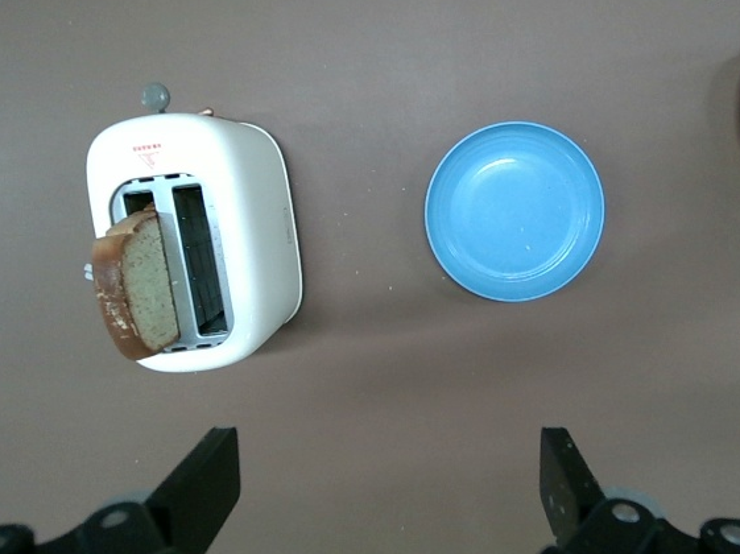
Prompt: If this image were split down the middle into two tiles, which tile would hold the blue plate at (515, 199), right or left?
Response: Right

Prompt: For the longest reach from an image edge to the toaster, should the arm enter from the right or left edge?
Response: Right

